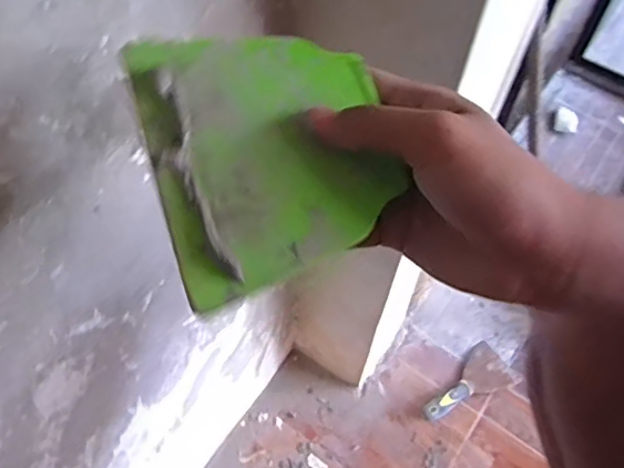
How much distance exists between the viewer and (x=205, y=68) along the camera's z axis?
0.28 metres

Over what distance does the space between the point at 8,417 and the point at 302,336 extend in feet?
2.38

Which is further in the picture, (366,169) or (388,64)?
(388,64)

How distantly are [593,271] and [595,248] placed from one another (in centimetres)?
1.1

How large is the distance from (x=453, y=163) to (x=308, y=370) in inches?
38.81

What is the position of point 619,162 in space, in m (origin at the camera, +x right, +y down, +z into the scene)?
(0.718, -0.167, 1.484)

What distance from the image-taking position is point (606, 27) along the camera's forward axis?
169.9cm

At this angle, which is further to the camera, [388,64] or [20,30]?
[388,64]

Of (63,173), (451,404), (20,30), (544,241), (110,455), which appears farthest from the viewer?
(451,404)

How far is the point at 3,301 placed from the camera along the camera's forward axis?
0.39 metres

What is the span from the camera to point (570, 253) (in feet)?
0.84

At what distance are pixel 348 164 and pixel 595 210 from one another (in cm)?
10.3

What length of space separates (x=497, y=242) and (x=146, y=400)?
20.82 inches

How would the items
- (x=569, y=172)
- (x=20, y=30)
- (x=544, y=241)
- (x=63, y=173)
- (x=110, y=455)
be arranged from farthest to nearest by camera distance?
1. (x=569, y=172)
2. (x=110, y=455)
3. (x=63, y=173)
4. (x=20, y=30)
5. (x=544, y=241)

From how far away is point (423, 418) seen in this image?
3.815ft

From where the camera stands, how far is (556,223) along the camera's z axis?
25.1cm

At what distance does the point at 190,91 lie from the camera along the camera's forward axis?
10.96 inches

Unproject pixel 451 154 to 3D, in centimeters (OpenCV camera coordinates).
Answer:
(5.5, -3.1, 25.0)

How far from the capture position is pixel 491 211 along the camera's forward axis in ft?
0.83

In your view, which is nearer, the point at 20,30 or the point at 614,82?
the point at 20,30

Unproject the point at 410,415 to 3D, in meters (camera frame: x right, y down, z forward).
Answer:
(0.182, 0.334, 1.163)

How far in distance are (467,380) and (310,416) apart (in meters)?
0.30

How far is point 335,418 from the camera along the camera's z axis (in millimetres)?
1159
